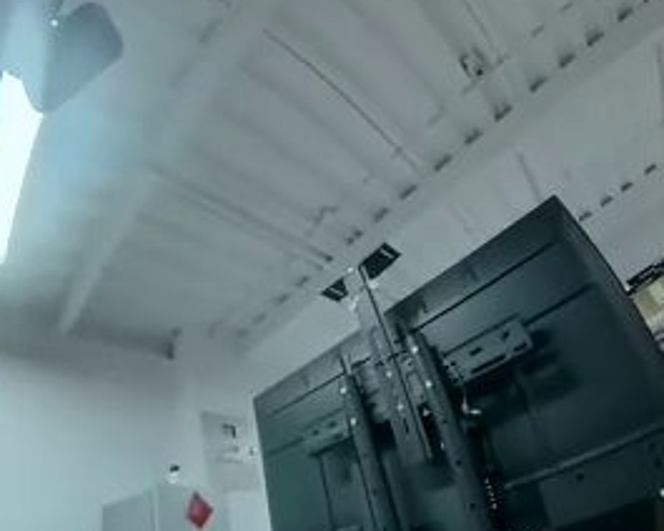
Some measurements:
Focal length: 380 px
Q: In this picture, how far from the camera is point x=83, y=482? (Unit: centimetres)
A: 168.7cm from the camera.
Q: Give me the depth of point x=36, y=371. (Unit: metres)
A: Looks like 1.943m.
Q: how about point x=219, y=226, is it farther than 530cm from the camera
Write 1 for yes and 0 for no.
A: 0
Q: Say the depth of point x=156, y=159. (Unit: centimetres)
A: Close to 176.2cm.
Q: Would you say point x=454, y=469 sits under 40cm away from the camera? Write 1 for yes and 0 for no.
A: 0
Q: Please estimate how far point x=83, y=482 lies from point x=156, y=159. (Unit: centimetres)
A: Around 193.7cm, point to point.
